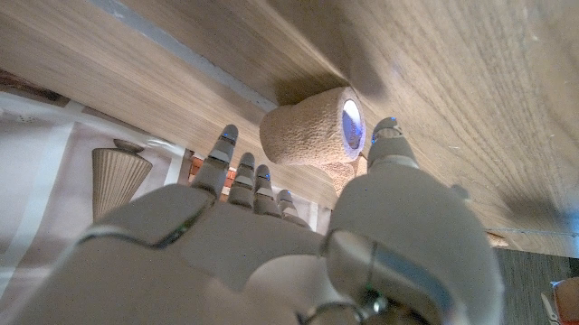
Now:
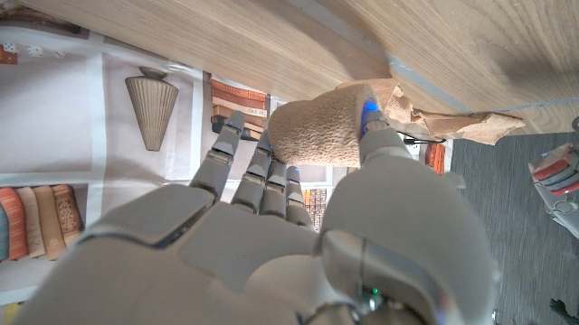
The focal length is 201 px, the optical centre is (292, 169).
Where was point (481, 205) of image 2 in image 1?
hidden
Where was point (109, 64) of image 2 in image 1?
[78, 133]
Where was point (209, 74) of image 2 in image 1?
[192, 152]
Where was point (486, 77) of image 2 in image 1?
[468, 202]
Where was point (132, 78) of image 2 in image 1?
[101, 150]
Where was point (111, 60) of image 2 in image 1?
[84, 129]
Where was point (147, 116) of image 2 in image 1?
[107, 189]
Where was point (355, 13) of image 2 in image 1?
hidden
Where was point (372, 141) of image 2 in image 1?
moved
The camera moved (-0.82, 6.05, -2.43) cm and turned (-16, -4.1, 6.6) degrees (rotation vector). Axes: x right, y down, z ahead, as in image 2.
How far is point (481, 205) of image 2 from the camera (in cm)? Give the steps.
Match in image 1: hidden, so can't triangulate
Depth by eye ≈ 142.9 cm
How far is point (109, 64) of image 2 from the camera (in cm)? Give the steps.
Match in image 1: (78, 133)
Lens distortion: small, but non-square pixels can throw off triangulation
Depth by eye ≈ 33.1 cm
